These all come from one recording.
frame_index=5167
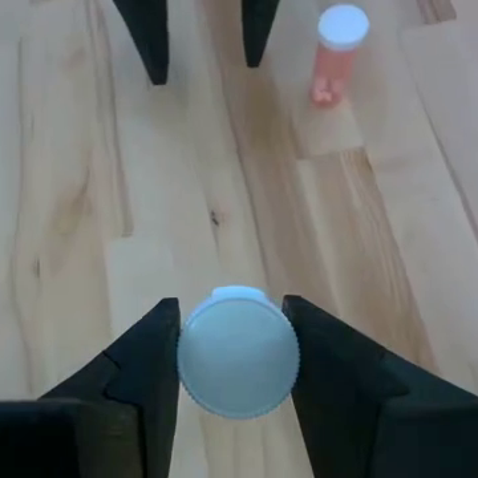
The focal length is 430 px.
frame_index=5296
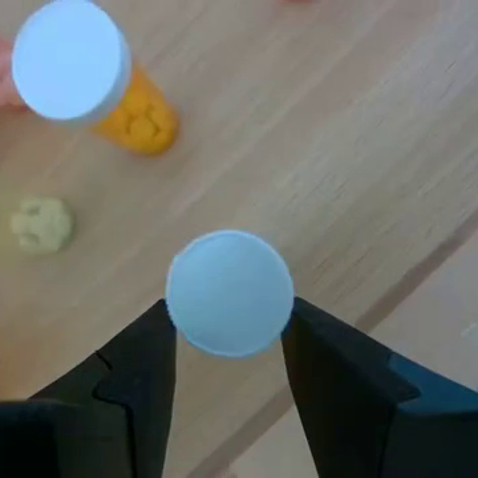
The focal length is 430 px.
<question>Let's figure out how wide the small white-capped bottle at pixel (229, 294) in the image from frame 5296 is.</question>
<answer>It's about 27 mm across.</answer>
